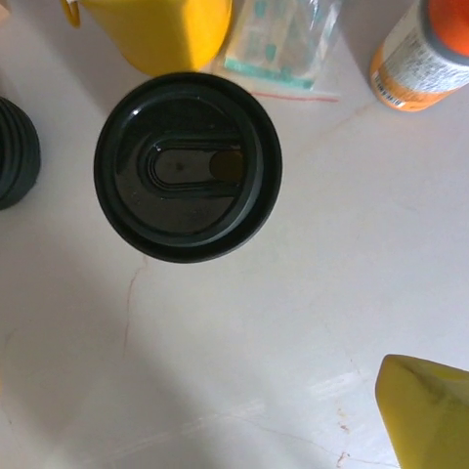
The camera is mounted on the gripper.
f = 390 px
Moving straight from the camera at a steady speed, which of the plastic packet @ <279, 43> or the black lid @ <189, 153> would be reached later?
1. the black lid 2. the plastic packet
Answer: 2. the plastic packet
Once the picture is rotated 180 degrees, which would have the smaller top-origin y pixel value, the black lid or the plastic packet @ <279, 43>?
1. the black lid 2. the plastic packet
Answer: 1. the black lid
To move the view from the black lid over to the plastic packet @ <279, 43>, should the camera pan right or left?
1. right 2. left
Answer: 1. right
In 'the black lid is ___ the camera than the plastic packet @ <279, 43>', which phrase, farther from or closer to, would make the sentence wrong?
1. farther from 2. closer to
Answer: 1. farther from
Sliding the black lid toward the plastic packet @ <279, 43>? Push it right or left, as the camera sees it?
1. left 2. right
Answer: 2. right
